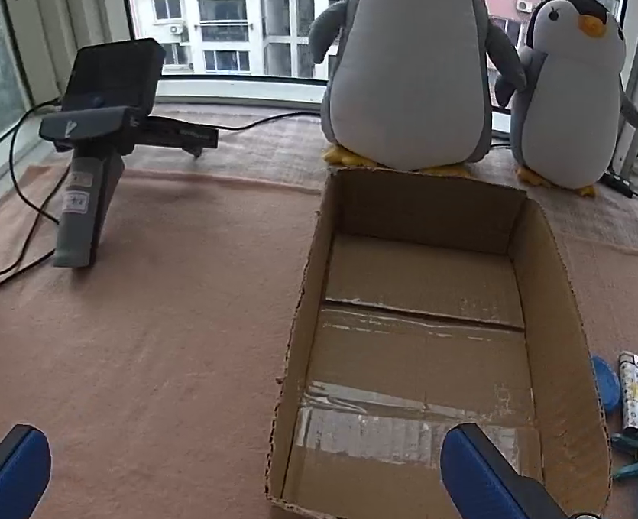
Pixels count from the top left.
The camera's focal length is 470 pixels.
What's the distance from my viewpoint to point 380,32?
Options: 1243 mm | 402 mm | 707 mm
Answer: 402 mm
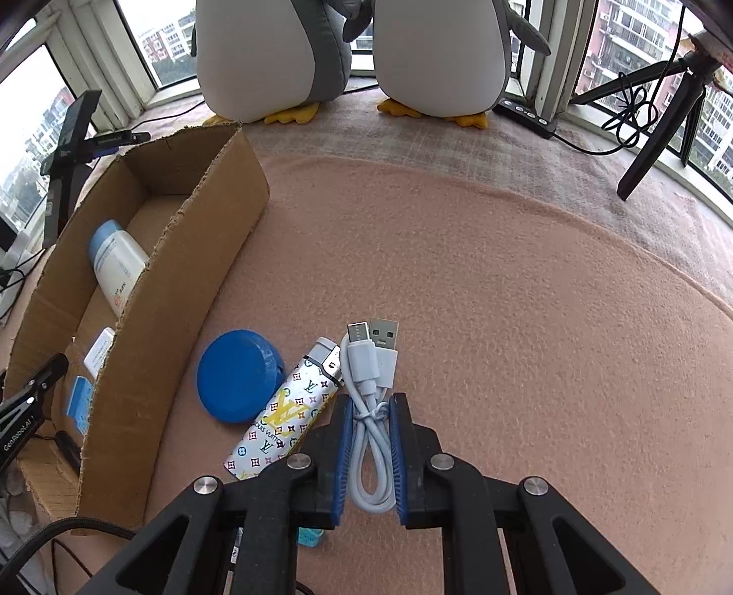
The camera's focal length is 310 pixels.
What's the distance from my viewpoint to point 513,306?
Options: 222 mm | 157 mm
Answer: 157 mm
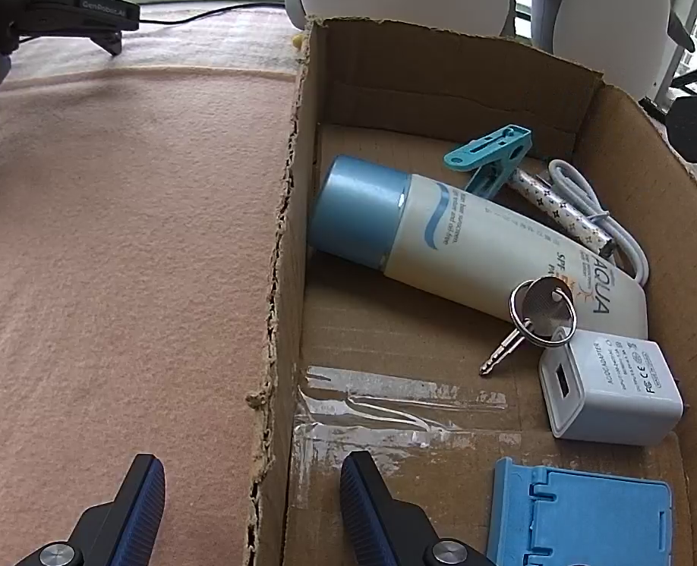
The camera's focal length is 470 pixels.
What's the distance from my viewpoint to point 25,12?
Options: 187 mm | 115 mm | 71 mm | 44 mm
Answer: 187 mm
